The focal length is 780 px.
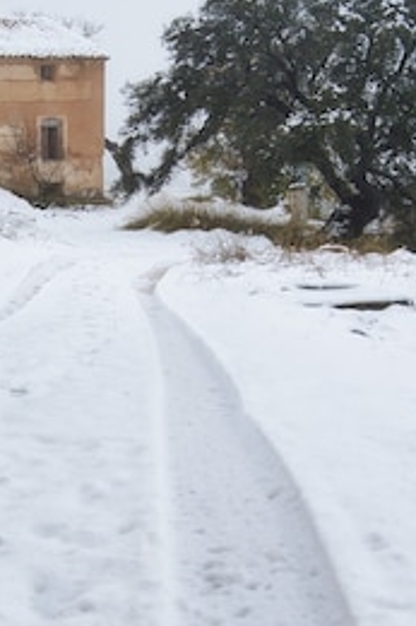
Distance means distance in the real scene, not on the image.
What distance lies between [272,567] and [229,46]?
67.2 feet

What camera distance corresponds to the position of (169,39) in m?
23.0

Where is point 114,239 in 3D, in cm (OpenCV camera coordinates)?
(-233, -179, 1907)

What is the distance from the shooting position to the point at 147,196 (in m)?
24.4

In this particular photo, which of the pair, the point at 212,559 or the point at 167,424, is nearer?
the point at 212,559

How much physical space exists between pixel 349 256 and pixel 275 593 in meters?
11.0

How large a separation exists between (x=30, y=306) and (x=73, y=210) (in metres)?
18.3

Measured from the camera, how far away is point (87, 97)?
27.9 m

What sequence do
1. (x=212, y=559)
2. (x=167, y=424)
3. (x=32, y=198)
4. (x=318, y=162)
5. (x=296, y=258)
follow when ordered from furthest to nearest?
(x=32, y=198)
(x=318, y=162)
(x=296, y=258)
(x=167, y=424)
(x=212, y=559)

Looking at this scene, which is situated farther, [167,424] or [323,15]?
[323,15]

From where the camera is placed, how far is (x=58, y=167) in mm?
27382

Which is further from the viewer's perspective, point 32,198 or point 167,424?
point 32,198

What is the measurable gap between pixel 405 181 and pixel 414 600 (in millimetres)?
18066

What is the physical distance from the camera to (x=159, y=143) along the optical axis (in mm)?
24399

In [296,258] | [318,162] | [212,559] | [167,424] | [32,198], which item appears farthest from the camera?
[32,198]

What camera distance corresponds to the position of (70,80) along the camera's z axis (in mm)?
27533

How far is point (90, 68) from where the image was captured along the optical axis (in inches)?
1093

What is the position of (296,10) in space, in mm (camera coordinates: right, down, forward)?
(2229, -7801, 21085)

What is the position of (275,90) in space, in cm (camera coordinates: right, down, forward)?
(170, -583, 2121)

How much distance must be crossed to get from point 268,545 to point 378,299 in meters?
5.54

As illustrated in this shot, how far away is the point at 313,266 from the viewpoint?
11.2 meters

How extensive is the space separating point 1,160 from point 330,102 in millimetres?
12207

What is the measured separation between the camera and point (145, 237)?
19623mm
